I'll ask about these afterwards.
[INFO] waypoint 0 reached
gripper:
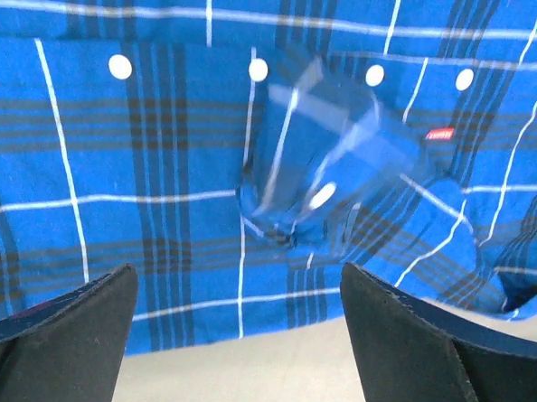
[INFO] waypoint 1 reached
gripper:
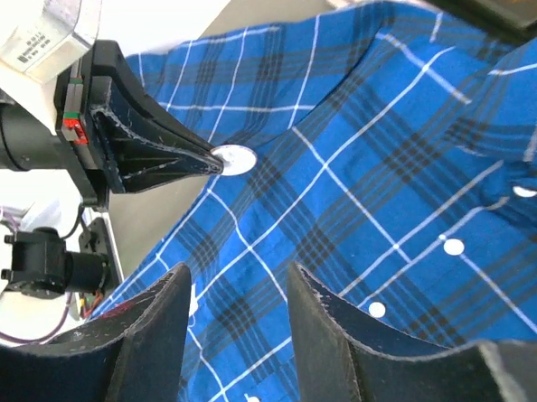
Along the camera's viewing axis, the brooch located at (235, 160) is 11.2 inches out.
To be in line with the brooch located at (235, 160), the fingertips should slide 0.2 inches left.
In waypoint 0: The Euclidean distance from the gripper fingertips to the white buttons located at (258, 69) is 5.7 inches.
